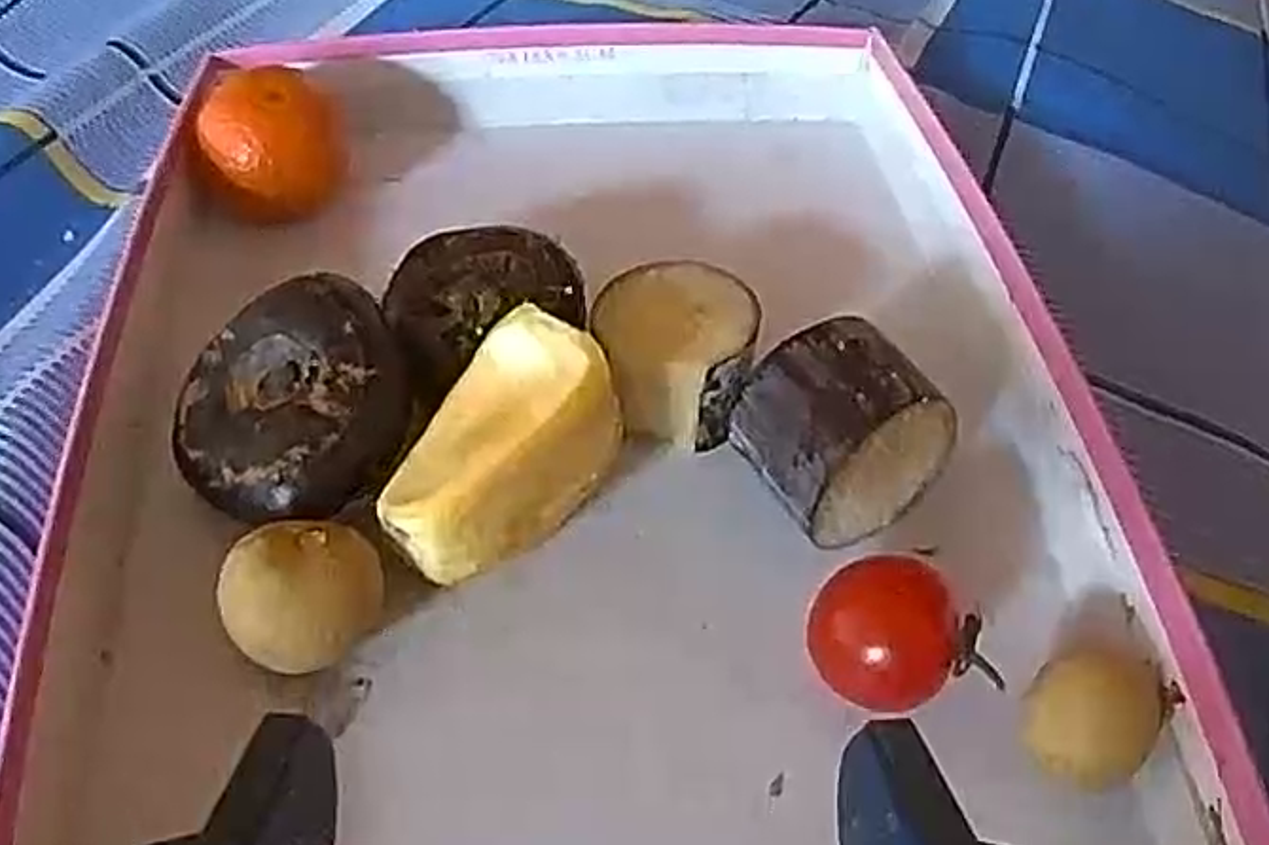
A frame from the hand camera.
If the aim is to nudge the small round tan fruit seen at (302, 588) so it ends up nearer the small red cherry tomato seen at (891, 639), should the gripper contact the small round tan fruit seen at (302, 588) on its right or left side from the camera's perspective?
[A] right
[B] left
[B] left
If this photo were mirrored left-to-right, would the small red cherry tomato seen at (891, 639) then appear to the right of the small orange tangerine seen at (269, 143)?
[A] yes
[B] no
[B] no
When adding a border on one side to centre the small orange tangerine seen at (269, 143), which side is left without a border, right or left?
[A] left
[B] right
[B] right
If this were one lens of a stereo pair, which would show the larger disparity between left and right images: the small red cherry tomato seen at (891, 639) or the small orange tangerine seen at (269, 143)?
[A] the small red cherry tomato
[B] the small orange tangerine
[A] the small red cherry tomato
